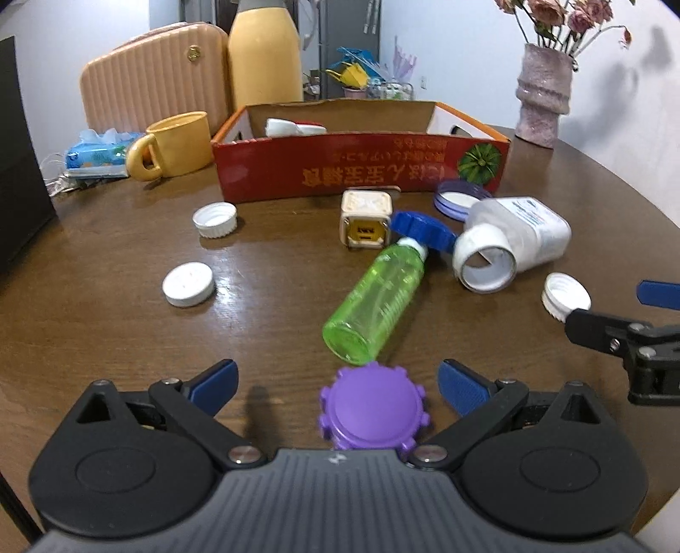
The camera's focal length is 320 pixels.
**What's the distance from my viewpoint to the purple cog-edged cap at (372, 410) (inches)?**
about 4.9 inches

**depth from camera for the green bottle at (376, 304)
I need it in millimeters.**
about 177 millimeters

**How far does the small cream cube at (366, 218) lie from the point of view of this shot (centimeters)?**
about 24.1 centimeters

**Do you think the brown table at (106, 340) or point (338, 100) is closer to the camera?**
the brown table at (106, 340)

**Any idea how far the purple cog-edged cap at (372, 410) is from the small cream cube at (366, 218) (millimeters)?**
about 156 millimeters

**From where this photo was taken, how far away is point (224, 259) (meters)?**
about 0.251 meters

